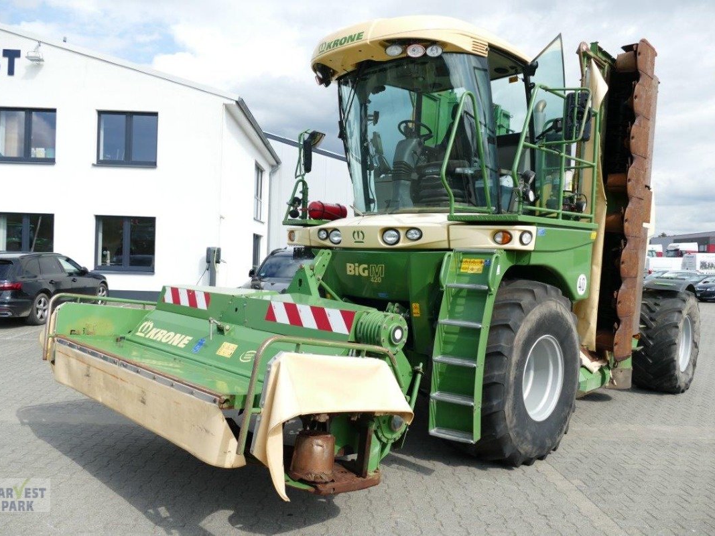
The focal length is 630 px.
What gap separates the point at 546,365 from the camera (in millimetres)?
4983

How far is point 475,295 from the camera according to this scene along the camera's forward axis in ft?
13.9

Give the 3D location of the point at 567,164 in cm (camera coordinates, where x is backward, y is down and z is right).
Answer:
(-560, -93, 188)

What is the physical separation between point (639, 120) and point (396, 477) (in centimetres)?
381

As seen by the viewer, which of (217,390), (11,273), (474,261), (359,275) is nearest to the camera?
(217,390)

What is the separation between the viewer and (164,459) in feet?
15.3

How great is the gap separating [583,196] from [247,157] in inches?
632

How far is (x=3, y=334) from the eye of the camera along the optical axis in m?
11.3

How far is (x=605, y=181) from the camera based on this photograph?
231 inches

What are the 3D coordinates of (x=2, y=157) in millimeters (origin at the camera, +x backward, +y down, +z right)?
(-16775, -2959, -9476)

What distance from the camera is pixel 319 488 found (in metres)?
3.29

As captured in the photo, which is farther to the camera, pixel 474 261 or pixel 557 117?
pixel 557 117

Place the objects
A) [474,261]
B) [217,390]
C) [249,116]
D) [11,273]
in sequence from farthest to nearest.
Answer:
[249,116]
[11,273]
[474,261]
[217,390]

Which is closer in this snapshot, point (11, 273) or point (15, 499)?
point (15, 499)

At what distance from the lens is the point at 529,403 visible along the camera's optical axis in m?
4.87

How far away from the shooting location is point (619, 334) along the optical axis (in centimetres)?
578

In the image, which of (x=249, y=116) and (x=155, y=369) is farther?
(x=249, y=116)

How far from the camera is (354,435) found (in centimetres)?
362

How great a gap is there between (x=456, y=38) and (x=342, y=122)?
141 cm

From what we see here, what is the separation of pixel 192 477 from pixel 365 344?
163 centimetres

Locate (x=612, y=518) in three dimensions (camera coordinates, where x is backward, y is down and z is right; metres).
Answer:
(-3.82, 1.53, 1.56)

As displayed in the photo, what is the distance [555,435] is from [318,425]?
2223mm

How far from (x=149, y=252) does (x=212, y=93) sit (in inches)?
179
